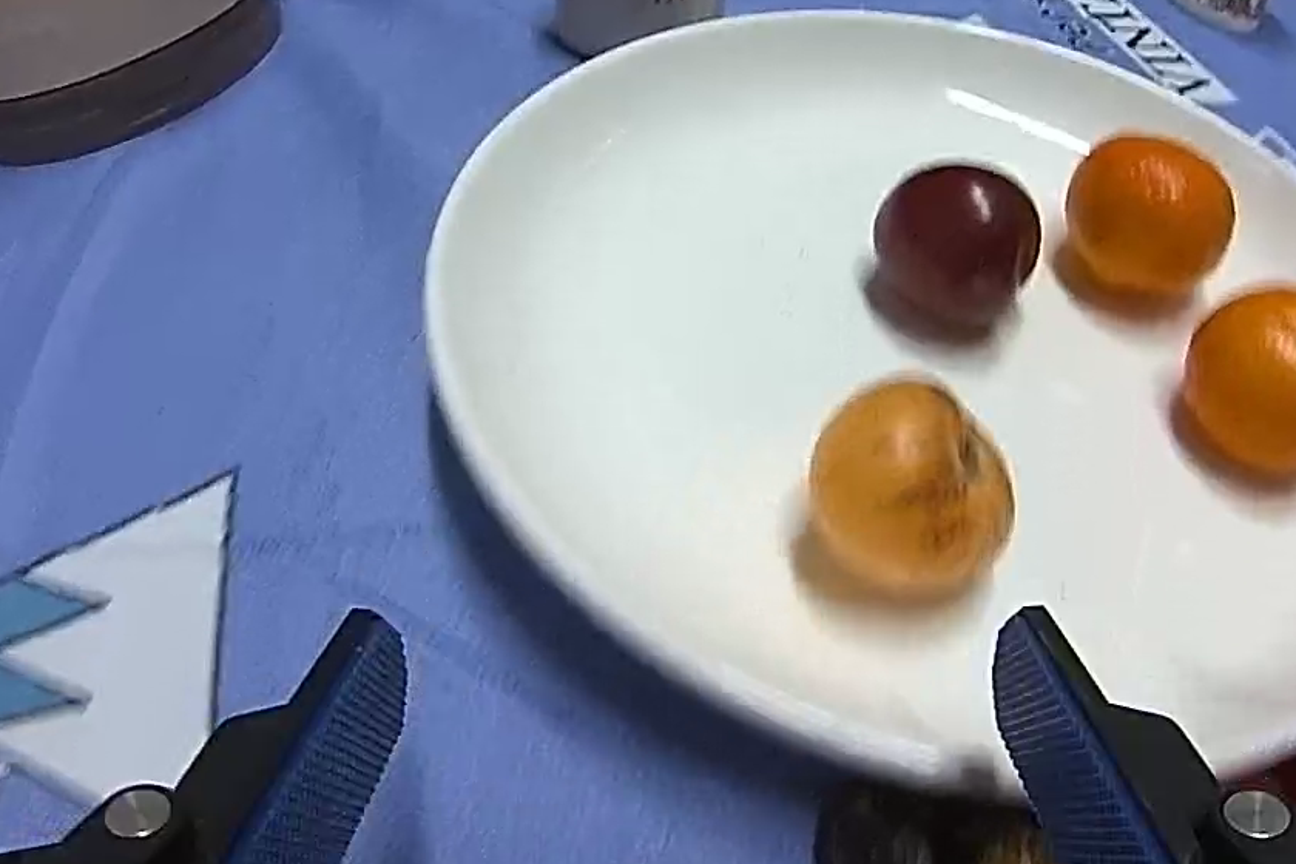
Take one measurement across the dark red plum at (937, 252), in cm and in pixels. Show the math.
Physical size ≈ 3.9 cm
Edge pixels: (872, 247), (1035, 260)
Size in pixels = √((1035 - 872)² + (260 - 247)²) = 164 px
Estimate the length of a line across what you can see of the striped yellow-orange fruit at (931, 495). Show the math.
Physical size ≈ 3.8 cm
Edge pixels: (807, 486), (1014, 502)
Size in pixels = √((1014 - 807)² + (502 - 486)²) = 208 px
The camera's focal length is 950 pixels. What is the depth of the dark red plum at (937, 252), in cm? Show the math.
Depth = focal length × physical size / size in pixels = 950 × 3.9 / 164 = 22.6 cm
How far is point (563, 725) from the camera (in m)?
0.165
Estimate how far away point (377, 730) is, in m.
0.104
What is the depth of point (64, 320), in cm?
23.6
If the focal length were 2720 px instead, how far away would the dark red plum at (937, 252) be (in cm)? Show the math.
Depth = focal length × physical size / size in pixels = 2720 × 3.9 / 164 = 64.7 cm
